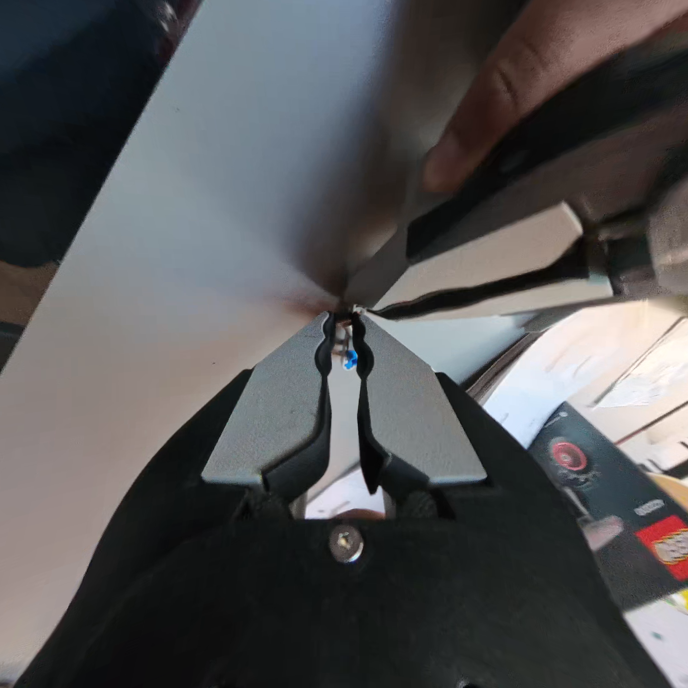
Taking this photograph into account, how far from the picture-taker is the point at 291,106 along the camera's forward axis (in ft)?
0.342

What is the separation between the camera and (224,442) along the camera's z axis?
72 mm

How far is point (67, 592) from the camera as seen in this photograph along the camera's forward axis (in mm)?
272

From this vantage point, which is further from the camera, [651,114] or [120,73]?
[120,73]

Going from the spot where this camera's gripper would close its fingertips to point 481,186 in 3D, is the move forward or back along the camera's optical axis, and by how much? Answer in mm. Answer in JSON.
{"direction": "back", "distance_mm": 88}

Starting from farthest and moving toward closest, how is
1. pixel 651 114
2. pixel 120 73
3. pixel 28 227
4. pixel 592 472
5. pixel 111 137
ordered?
pixel 592 472 → pixel 28 227 → pixel 111 137 → pixel 120 73 → pixel 651 114

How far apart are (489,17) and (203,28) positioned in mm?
98

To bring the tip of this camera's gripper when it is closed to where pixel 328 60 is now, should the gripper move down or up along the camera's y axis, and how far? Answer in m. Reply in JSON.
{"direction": "up", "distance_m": 0.084}

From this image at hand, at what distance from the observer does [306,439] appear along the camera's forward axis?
2.84 inches

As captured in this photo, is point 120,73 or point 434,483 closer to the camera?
point 434,483

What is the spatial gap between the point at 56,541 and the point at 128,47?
12.85 inches

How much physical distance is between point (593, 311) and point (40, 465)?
14.95 inches

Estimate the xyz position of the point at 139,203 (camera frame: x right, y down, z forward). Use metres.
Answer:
(-0.078, -0.054, 0.110)

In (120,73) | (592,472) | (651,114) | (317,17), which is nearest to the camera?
(651,114)

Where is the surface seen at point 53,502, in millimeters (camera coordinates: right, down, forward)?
(-198, 108, 196)

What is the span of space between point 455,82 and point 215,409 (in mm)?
147

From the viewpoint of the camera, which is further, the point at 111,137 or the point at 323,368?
the point at 111,137

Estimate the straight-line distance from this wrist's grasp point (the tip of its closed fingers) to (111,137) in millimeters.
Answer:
181

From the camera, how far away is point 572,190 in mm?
59

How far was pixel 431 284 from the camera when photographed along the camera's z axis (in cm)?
10.3

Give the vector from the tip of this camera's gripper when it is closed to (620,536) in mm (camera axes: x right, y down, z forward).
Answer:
(213, 162, 69)

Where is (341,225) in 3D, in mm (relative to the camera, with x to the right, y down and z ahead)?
(-1, -55, 134)

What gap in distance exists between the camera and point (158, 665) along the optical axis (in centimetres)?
3.8

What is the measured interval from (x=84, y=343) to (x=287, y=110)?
0.137 metres

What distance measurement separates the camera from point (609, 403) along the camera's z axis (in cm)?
32.2

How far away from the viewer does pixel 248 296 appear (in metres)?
0.144

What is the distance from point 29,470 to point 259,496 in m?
0.210
